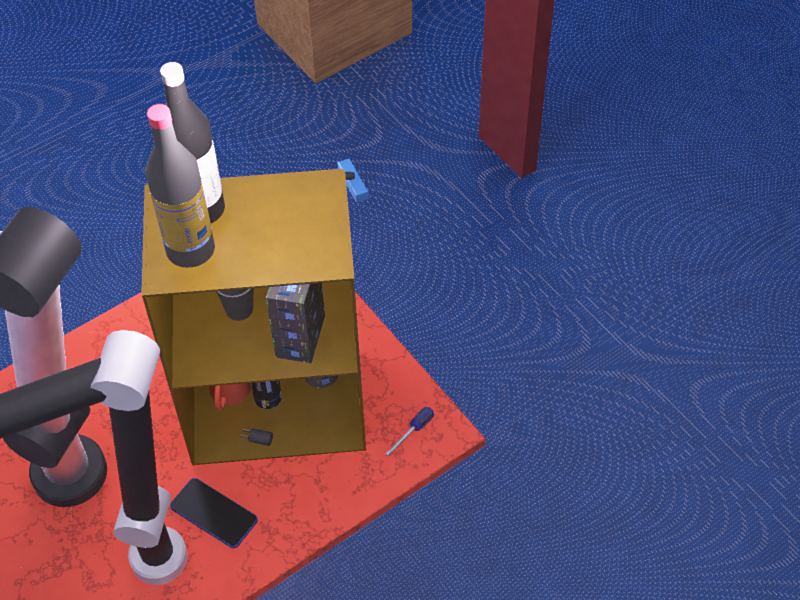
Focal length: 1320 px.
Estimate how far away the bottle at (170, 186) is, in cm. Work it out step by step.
Real size ~ 7.2 cm
Opposite edges: (150, 192), (200, 179)
Size in pixels = sqrt((200 - 150)**2 + (192 - 179)**2) = 52 px
Depth = focal length * real size / size in pixels = 1320 * 7.2 / 52 = 182.8 cm
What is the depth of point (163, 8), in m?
4.417
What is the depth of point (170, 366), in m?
2.204
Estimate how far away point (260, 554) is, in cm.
231.9
